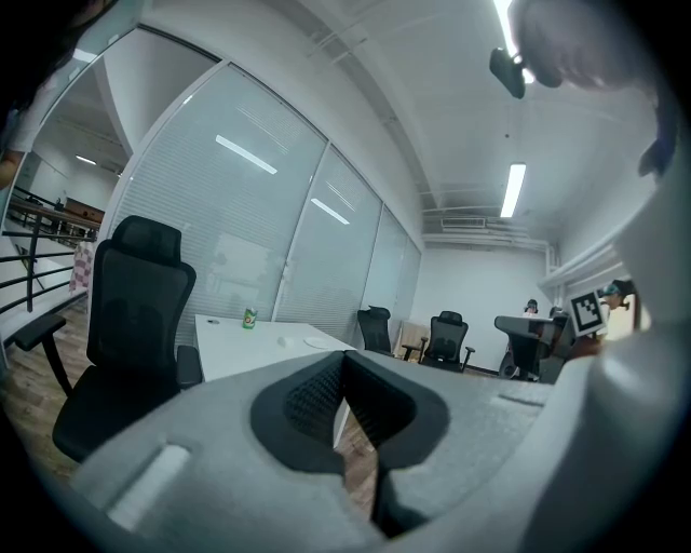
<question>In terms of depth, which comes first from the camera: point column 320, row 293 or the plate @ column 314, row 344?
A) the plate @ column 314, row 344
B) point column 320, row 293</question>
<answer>A</answer>
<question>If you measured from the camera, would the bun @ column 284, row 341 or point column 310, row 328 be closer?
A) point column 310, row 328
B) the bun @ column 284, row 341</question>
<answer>B</answer>
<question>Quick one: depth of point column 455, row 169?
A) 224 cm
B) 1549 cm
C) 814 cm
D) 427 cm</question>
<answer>A</answer>
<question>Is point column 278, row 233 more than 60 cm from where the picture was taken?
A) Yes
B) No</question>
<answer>A</answer>
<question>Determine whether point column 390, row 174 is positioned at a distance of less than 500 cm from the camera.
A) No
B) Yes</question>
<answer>B</answer>
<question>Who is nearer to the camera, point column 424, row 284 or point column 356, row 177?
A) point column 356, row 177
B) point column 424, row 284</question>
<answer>A</answer>
